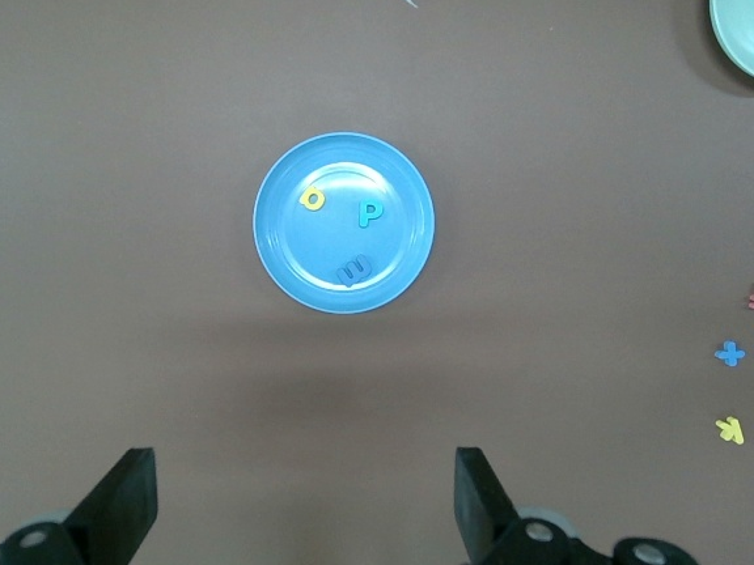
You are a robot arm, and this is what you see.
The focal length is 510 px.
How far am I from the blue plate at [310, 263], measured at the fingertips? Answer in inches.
16.3 in.
